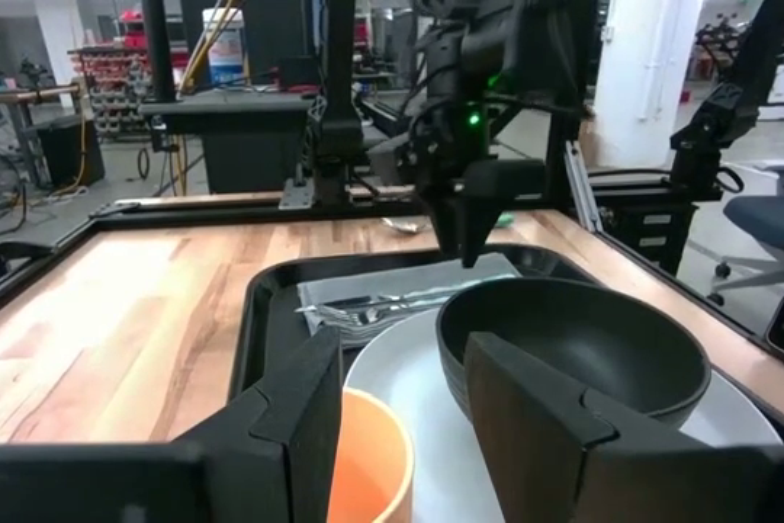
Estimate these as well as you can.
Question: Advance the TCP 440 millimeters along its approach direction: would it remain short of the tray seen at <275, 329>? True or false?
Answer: false

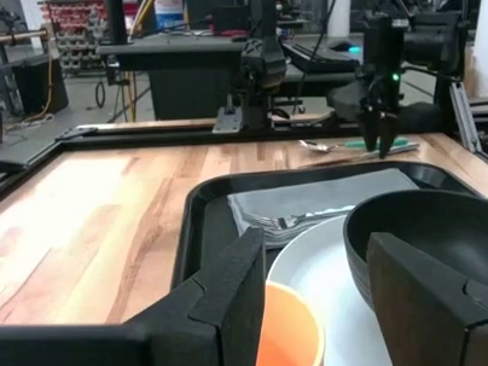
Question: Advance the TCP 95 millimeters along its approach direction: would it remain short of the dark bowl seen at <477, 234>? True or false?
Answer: true

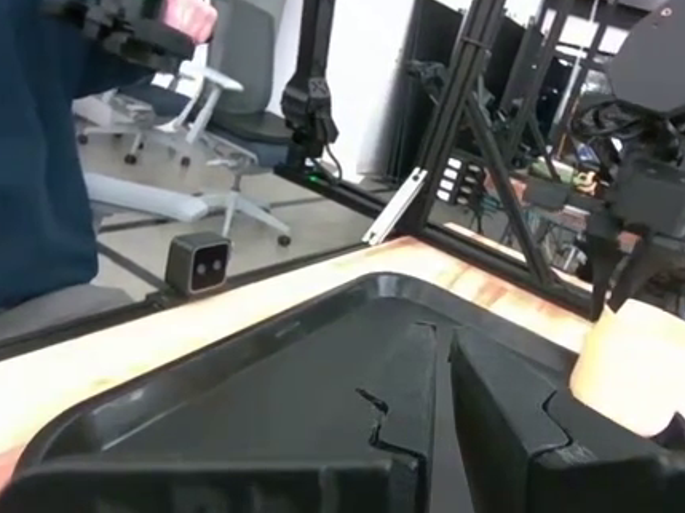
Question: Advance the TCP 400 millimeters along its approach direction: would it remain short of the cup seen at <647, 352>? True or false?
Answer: false

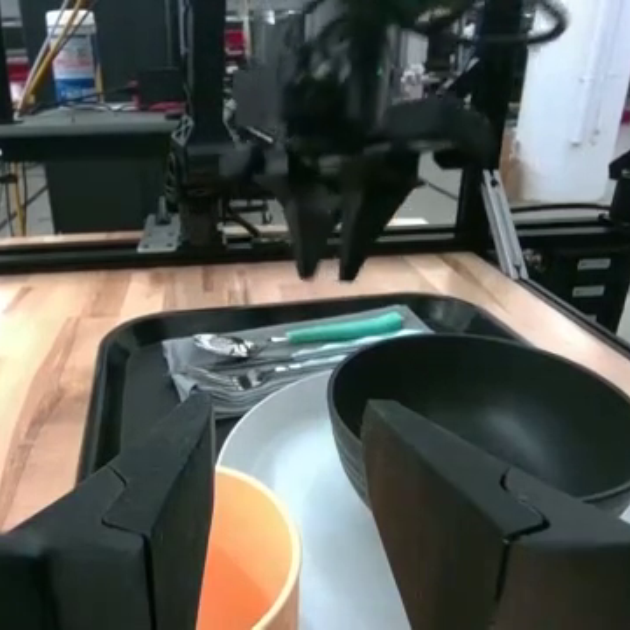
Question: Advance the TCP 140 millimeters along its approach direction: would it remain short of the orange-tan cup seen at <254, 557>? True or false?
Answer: false

